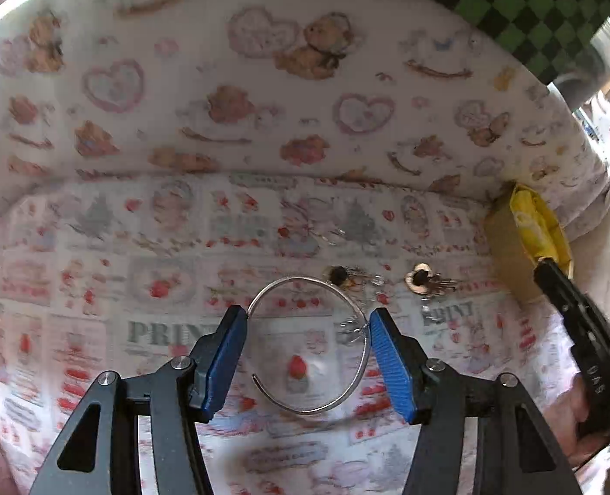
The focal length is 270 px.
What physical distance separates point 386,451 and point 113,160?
261mm

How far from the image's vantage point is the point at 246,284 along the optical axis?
0.143 m

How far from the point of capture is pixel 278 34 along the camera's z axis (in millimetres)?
96

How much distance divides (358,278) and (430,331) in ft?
0.211

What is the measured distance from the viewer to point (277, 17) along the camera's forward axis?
0.087m

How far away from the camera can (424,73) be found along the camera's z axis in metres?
0.118

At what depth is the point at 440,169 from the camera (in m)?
0.196

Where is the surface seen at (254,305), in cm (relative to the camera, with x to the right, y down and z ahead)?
(-2.7, 3.1, 13.8)

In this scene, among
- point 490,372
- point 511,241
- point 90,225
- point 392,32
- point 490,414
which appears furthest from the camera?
point 511,241

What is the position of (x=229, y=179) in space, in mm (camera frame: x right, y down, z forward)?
(-50, -45, 168)

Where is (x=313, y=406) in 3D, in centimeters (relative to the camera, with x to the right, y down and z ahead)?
(0.4, 8.8, 12.9)

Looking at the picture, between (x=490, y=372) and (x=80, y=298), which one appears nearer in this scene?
(x=80, y=298)

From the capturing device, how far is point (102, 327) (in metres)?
0.109

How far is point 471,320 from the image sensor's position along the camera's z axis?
175 millimetres

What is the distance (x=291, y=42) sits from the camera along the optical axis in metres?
0.101

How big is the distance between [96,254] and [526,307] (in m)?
0.369

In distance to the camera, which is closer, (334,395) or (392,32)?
(392,32)

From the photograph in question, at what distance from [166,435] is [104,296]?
0.106 meters

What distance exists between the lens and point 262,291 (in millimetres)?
141

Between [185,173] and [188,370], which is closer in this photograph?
[188,370]

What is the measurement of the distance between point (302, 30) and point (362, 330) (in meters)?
0.168

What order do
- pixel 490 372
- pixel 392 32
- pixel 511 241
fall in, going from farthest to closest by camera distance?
pixel 511 241 → pixel 490 372 → pixel 392 32

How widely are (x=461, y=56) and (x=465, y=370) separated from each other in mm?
209
